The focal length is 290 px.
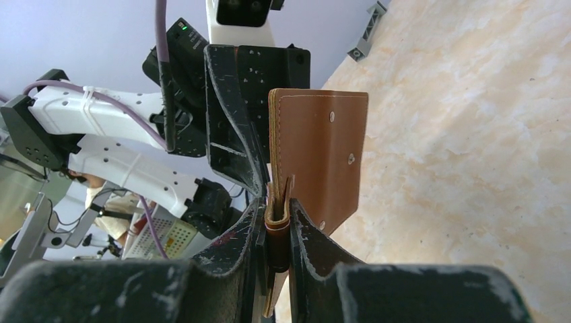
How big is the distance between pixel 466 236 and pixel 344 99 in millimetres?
162

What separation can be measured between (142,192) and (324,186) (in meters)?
0.41

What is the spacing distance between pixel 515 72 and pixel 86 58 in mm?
816

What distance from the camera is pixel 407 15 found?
531 mm

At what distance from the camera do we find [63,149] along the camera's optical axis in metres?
0.43

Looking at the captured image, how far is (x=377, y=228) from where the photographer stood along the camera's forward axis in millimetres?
327

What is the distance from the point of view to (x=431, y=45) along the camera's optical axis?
16.54 inches

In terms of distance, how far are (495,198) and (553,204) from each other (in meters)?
0.04

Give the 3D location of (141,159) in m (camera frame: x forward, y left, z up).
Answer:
(0.492, 0.244, 0.007)

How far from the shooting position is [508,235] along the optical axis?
21.5 cm

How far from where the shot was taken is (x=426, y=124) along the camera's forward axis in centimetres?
34.8

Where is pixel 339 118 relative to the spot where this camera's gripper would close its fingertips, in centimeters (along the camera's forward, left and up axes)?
(2.9, -3.7, 4.8)

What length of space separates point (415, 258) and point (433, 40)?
32.4cm

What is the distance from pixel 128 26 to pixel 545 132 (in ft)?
2.50

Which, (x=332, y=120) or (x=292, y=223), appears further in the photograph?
(x=332, y=120)

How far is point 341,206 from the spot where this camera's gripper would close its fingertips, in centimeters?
6.8

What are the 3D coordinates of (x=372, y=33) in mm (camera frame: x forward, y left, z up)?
(614, -185, 276)

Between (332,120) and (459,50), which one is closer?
(332,120)

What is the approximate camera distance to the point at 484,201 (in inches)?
9.56

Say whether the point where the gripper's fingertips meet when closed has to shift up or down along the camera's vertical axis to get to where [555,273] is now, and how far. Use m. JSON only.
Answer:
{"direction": "down", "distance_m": 0.049}

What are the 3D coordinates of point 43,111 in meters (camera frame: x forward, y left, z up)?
(0.373, 0.314, 0.068)

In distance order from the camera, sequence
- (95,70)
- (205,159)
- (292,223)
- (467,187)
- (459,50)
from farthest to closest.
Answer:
(205,159), (95,70), (459,50), (467,187), (292,223)

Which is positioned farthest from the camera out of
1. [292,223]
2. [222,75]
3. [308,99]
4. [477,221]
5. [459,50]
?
[459,50]

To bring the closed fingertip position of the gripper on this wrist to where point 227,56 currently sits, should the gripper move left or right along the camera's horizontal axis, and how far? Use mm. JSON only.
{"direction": "left", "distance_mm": 40}

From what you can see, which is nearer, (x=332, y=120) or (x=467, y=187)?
(x=332, y=120)

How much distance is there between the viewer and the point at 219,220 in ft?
1.73

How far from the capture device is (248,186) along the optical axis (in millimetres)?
216
